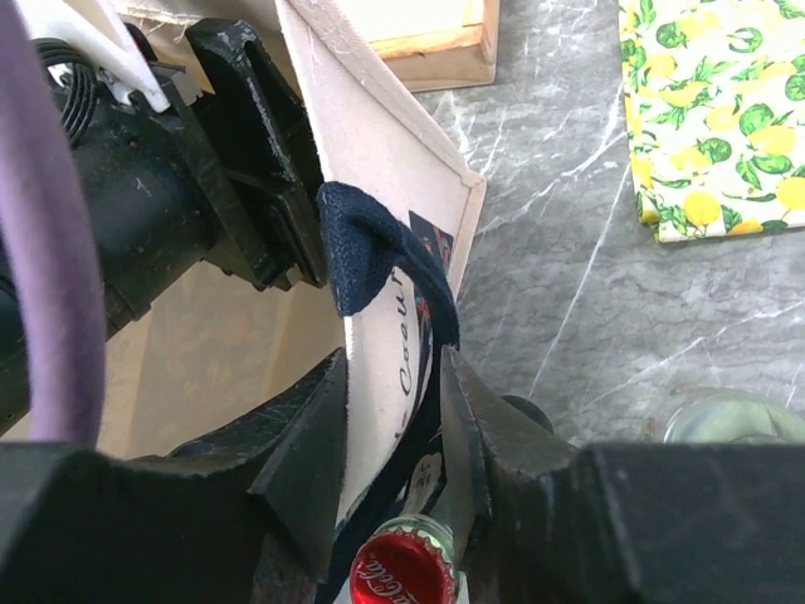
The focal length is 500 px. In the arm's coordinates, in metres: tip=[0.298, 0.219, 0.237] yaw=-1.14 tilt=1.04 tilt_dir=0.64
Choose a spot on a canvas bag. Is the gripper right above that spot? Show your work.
Canvas bag: pixel (379, 141)
Spot straight below the gripper: (513, 363)
Offset right in the picture ≈ -0.017 m
Offset up in the picture ≈ 0.083 m
Picture right, in the arm's axes = (cos(yaw), sin(yaw)) = (cos(-1.14), sin(-1.14)) = (0.418, -0.909)
Picture up, in the arm's axes = (-sin(yaw), cos(yaw)) = (0.909, 0.418)
Move = offset right × picture right + offset up × picture up = -0.017 × (0.418, -0.909) + 0.083 × (0.909, 0.418) = (0.068, 0.050) m
Target = tip + move = (0.298, 0.219) + (0.068, 0.050) = (0.366, 0.269) m
Distance to move = √(0.068² + 0.050²) = 0.084 m
Lined up (within 0.02 m)? 0.084 ≥ 0.02, so no
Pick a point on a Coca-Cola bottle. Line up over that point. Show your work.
Coca-Cola bottle: pixel (404, 565)
Spot straight below the gripper: (513, 363)
Offset right in the picture ≈ 0.007 m (measured in the arm's xy plane; from this camera angle, the point appears left of the landing spot)
Offset up in the picture ≈ -0.054 m
Picture right, in the arm's axes = (cos(yaw), sin(yaw)) = (cos(-1.14), sin(-1.14)) = (0.418, -0.909)
Picture up, in the arm's axes = (-sin(yaw), cos(yaw)) = (0.909, 0.418)
Move = offset right × picture right + offset up × picture up = 0.007 × (0.418, -0.909) + (-0.054) × (0.909, 0.418) = (-0.046, -0.029) m
Target = tip + move = (0.298, 0.219) + (-0.046, -0.029) = (0.252, 0.190) m
Distance to move = √((-0.046)² + (-0.029)²) = 0.054 m
Lined up before the move (within 0.02 m)? 0.054 ≥ 0.02, so no
